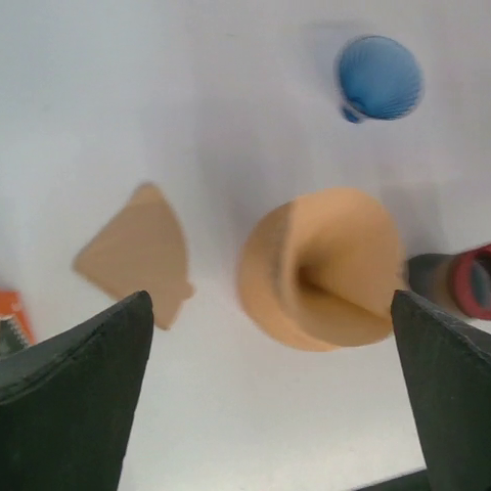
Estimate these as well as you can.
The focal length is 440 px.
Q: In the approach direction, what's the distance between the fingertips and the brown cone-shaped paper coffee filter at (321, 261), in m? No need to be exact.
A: 0.13 meters
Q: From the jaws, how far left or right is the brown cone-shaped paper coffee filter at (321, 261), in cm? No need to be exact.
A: right by 4 centimeters
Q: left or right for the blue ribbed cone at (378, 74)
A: right
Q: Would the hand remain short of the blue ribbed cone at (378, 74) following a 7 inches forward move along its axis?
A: yes
